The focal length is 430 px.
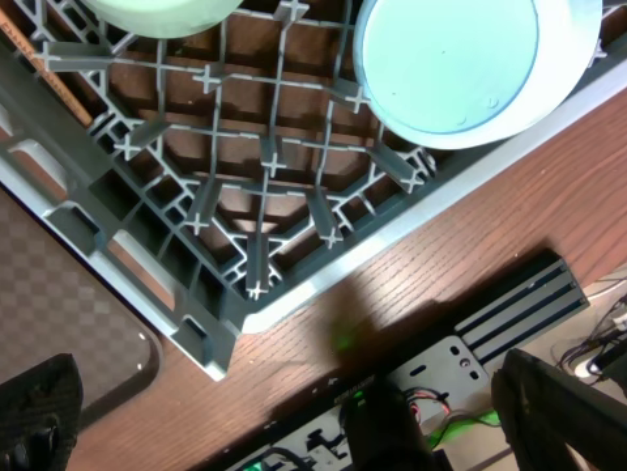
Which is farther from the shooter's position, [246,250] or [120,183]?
[246,250]

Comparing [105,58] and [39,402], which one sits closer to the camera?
[39,402]

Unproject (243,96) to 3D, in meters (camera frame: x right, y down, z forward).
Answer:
(-0.048, -0.095, 0.287)

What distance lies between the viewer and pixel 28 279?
323 mm

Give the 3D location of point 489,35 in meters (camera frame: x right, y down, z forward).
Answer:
(0.078, -0.089, 0.195)

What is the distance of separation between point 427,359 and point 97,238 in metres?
0.277

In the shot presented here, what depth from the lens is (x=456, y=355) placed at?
0.367 meters

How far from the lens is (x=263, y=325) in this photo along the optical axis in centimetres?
32.9

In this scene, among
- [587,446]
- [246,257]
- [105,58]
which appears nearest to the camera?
[587,446]

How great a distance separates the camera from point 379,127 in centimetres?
29.8

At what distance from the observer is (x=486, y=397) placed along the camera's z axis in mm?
438

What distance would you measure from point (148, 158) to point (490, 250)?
0.281 metres

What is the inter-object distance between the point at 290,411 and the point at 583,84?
357mm

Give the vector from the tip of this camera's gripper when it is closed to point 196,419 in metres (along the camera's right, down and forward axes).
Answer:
(-0.106, 0.144, 0.308)

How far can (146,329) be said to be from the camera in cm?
34.3

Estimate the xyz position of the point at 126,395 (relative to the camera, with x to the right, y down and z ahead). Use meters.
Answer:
(-0.169, 0.144, 0.368)

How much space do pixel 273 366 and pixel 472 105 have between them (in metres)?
0.279

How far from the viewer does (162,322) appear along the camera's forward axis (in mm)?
239

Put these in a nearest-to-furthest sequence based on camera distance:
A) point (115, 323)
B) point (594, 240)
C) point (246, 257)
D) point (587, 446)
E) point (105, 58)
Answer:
point (587, 446) < point (105, 58) < point (246, 257) < point (115, 323) < point (594, 240)

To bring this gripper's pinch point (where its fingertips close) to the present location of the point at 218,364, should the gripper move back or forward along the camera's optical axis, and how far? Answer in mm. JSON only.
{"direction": "forward", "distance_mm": 165}

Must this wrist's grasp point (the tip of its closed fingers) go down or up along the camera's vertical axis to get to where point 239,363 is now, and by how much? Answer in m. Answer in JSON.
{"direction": "down", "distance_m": 0.082}

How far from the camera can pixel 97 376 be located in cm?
36.7

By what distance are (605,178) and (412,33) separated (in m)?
0.235

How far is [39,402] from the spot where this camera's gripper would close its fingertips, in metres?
0.048

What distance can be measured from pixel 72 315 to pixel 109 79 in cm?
19.7

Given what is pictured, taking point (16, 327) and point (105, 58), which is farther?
point (16, 327)

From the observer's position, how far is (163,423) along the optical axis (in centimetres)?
40.1
